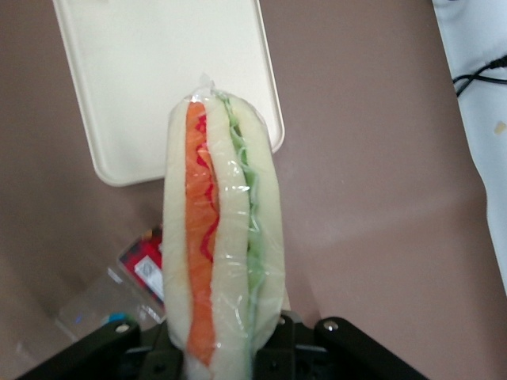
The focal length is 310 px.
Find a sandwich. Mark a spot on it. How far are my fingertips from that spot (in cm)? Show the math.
Where the fingertips would meet: at (237, 295), depth ~ 15.5 cm
Sandwich: at (221, 230), depth ~ 10.7 cm
Forward = object depth - fingertip depth = 10.7 - 15.5 = -4.8 cm
Right of the fingertips ~ -0.3 cm
Down from the fingertips ~ -3.9 cm
Distance = sqrt(forward**2 + right**2 + down**2) = sqrt((-4.8)**2 + (-0.3)**2 + (-3.9)**2) = 6.2 cm
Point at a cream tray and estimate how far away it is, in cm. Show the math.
Pixel: (150, 70)
Edges: (77, 95), (269, 56)
Size in pixels = sqrt((269 - 77)**2 + (95 - 56)**2) = 196 px
Real size ~ 27.0 cm
Distance = focal length * real size / size in pixels = 310 * 27.0 / 196 = 42.7 cm
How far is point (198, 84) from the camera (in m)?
0.42
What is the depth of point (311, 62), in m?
0.43
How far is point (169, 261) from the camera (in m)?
0.11
